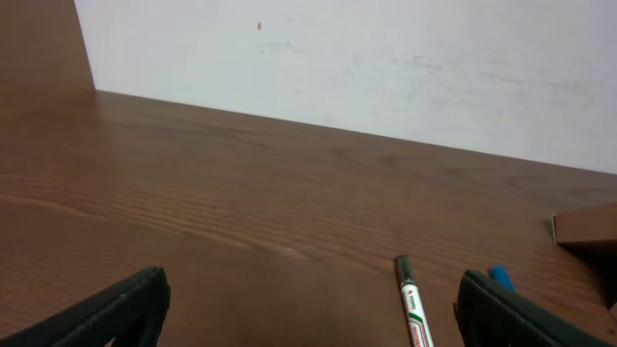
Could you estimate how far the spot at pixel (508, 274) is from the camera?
13.3 inches

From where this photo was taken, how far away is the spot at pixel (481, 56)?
20.6 inches

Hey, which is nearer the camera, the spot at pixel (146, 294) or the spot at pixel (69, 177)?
the spot at pixel (146, 294)

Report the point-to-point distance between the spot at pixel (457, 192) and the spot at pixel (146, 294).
18.5 inches

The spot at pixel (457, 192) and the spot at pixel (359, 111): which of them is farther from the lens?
the spot at pixel (359, 111)

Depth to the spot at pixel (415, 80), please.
22.1 inches

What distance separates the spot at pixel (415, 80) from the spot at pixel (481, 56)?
4.4 inches

